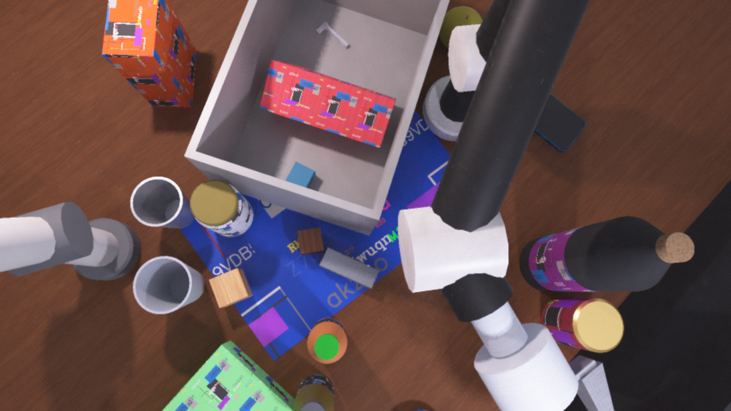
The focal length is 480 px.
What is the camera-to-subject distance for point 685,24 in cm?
88.4

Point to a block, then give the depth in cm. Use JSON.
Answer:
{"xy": [310, 241], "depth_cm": 73.0}

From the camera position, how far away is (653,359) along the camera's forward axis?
78.6 cm

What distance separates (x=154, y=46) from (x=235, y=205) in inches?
9.12

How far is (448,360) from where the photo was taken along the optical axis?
748mm

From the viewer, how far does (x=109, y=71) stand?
2.604 feet

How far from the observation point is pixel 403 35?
837mm

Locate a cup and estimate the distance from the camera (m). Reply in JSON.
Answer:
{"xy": [166, 285], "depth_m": 0.723}

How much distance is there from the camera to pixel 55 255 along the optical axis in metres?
0.553

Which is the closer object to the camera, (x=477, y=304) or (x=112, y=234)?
(x=477, y=304)

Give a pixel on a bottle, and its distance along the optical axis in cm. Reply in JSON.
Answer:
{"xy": [327, 341], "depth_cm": 58.1}

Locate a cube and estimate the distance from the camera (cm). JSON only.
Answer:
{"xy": [231, 287], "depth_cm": 70.2}

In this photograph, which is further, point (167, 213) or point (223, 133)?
point (167, 213)

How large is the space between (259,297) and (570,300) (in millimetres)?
474

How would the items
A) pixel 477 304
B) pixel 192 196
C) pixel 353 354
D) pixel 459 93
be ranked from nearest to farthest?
1. pixel 477 304
2. pixel 192 196
3. pixel 459 93
4. pixel 353 354

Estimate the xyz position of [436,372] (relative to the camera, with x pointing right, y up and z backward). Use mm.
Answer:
(111, -260, -744)

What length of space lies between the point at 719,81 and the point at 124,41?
0.989 m

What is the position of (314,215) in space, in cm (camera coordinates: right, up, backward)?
(-8.0, -1.6, -74.9)

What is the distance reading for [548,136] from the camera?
0.817 meters

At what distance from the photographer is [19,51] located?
0.789m

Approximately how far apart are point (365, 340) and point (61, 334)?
0.459m
